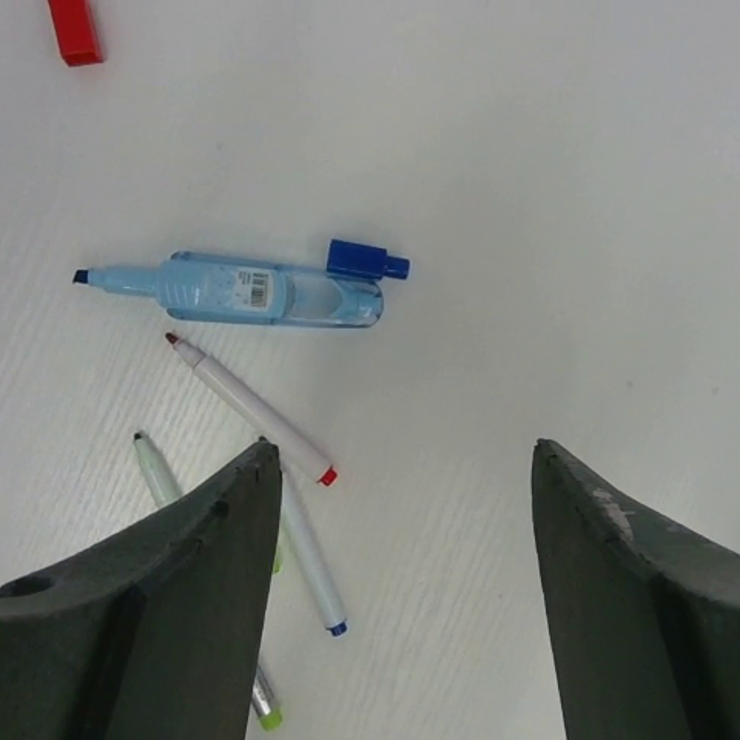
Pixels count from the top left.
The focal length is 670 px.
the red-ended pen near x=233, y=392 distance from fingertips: 0.137m
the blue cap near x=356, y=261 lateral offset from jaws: 0.020m to the left
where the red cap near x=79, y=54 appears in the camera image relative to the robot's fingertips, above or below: above
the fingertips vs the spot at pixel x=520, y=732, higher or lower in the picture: higher
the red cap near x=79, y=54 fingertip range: 0.212m
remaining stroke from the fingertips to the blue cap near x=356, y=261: 0.125m
